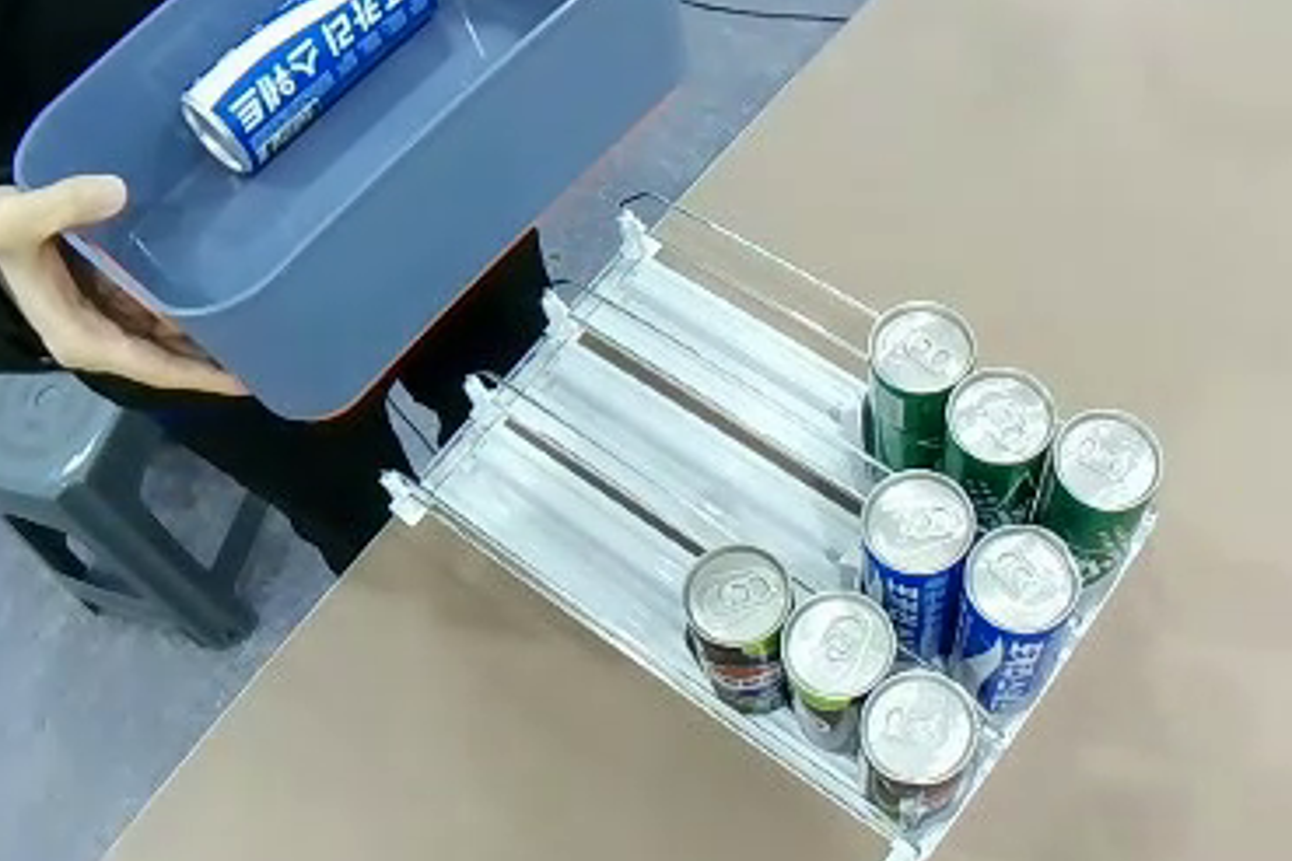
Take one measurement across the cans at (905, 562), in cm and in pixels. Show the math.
Real size ~ 4.5 cm
Opposite edges: (862, 552), (961, 575)
Apparent size = sqrt((961 - 862)**2 + (575 - 552)**2) = 102 px
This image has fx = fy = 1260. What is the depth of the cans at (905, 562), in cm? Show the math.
Depth = focal length * real size / apparent size = 1260 * 4.5 / 102 = 55.6 cm
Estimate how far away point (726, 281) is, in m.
0.787
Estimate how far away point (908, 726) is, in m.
0.536
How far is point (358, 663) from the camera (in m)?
0.731
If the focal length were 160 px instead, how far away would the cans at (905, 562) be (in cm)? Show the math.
Depth = focal length * real size / apparent size = 160 * 4.5 / 102 = 7.1 cm
